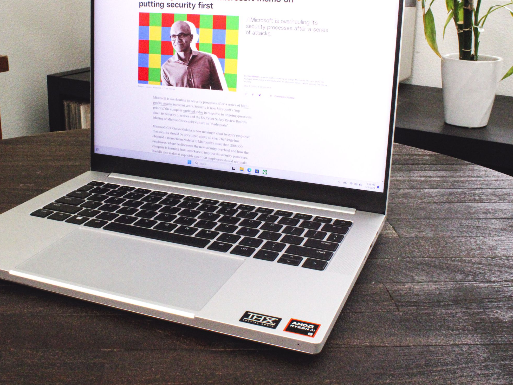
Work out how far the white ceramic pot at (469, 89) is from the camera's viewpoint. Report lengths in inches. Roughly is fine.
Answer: Maybe 44 inches.
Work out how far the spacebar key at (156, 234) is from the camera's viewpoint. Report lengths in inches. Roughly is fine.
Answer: Maybe 26 inches.
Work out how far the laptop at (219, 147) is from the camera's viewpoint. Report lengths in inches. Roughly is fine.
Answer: Maybe 29 inches.
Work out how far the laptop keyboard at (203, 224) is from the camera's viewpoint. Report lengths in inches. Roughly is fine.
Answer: Maybe 26 inches.
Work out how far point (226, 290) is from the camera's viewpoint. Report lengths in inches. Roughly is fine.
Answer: Maybe 23 inches.
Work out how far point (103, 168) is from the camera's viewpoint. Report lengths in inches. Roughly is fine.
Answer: Maybe 31 inches.
